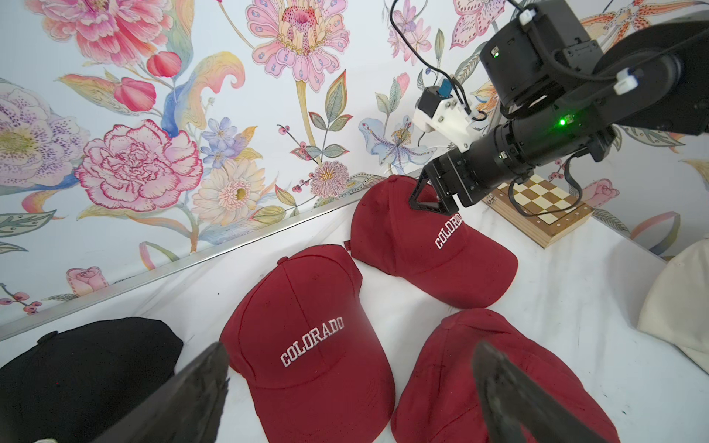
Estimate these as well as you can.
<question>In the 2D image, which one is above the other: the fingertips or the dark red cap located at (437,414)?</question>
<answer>The fingertips appear above the dark red cap located at (437,414) in the 2D image.</answer>
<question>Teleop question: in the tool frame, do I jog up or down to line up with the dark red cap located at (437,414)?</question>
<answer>The gripper should go down.</answer>
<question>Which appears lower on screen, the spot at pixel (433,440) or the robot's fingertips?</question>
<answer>The spot at pixel (433,440) is lower in the photo.</answer>
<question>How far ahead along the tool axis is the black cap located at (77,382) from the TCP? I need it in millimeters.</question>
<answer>Estimated 88 mm.</answer>
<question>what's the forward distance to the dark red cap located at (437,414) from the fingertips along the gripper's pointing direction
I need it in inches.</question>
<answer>2.3 in or so.</answer>
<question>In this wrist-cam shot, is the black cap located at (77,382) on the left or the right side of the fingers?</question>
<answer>Left.</answer>
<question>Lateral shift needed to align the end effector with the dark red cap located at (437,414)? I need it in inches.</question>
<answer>Close to 3.0 in right.</answer>
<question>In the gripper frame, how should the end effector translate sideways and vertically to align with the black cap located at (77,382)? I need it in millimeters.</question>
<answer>Move the gripper 272 mm left and 162 mm down.</answer>
